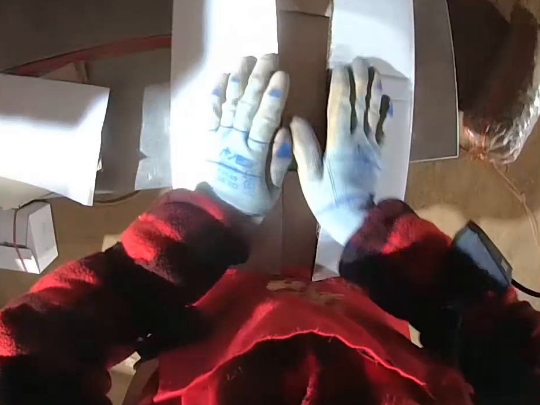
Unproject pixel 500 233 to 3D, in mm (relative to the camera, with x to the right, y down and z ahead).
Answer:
(1197, 184, 1554)

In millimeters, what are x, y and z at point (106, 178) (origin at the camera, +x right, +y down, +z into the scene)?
(-270, -37, 543)

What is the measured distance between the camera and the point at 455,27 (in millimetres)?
1234

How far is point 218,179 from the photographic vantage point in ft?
1.048

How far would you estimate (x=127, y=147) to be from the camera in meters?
0.527

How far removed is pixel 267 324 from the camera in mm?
215

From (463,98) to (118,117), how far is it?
1358mm

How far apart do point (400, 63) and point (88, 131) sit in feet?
1.463

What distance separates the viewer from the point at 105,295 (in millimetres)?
270

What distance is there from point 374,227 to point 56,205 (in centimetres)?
136.8

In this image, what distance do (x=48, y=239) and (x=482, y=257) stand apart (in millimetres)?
1499

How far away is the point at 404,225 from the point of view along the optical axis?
30.3 centimetres

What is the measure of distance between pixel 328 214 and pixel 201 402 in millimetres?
198

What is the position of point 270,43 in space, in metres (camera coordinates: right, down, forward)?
(0.003, -0.139, 0.291)

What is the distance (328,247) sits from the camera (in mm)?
383

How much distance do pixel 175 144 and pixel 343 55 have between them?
198mm

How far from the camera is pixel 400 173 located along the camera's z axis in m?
0.390

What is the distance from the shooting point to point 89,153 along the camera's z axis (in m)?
0.489
